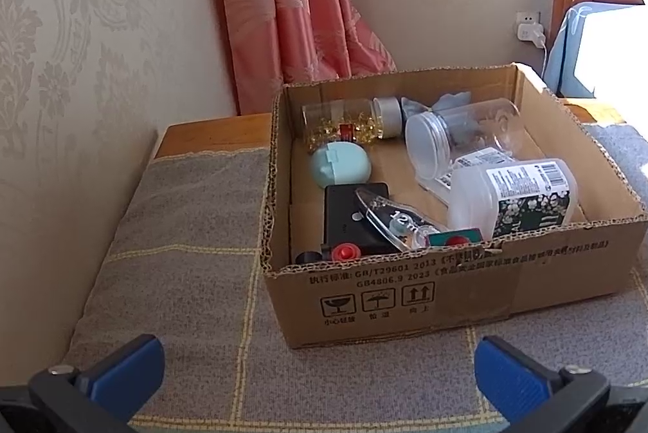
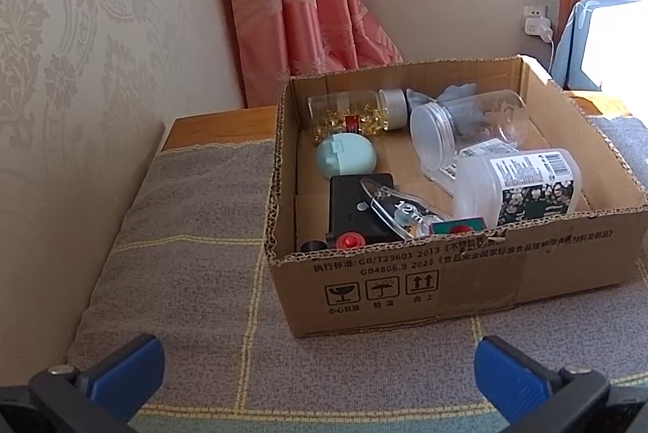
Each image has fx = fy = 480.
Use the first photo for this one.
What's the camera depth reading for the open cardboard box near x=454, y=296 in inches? 11.2 inches.
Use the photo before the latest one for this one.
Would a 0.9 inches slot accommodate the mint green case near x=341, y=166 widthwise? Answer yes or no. No.
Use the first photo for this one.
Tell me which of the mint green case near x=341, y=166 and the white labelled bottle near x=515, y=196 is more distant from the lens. The mint green case.
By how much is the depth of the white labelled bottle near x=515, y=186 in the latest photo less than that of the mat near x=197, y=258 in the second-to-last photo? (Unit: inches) 3.5 inches.
